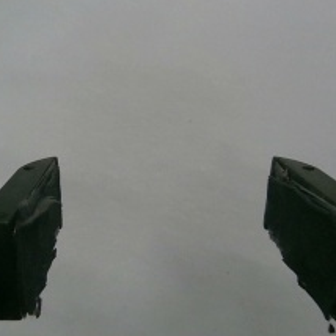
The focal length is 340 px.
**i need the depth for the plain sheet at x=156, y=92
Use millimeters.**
approx. 190 millimeters

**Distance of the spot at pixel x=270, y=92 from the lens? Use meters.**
approx. 0.191 meters

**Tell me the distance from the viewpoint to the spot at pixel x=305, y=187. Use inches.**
approx. 3.2 inches

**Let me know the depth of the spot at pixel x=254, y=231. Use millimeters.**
approx. 157 millimeters

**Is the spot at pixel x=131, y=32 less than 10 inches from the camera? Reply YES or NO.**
YES

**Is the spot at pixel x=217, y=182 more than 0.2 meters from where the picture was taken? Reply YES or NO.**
NO

